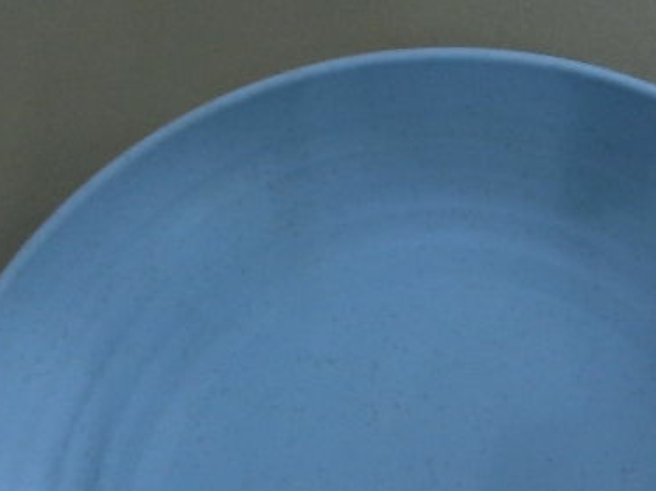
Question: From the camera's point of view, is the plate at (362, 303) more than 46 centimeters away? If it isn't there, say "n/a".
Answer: no

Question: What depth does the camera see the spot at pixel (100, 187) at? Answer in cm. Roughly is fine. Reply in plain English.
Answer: Along the camera's viewing axis, the spot at pixel (100, 187) is 17 centimeters out.

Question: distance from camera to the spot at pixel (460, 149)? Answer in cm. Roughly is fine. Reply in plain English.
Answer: The depth at the spot at pixel (460, 149) is 18 centimeters.

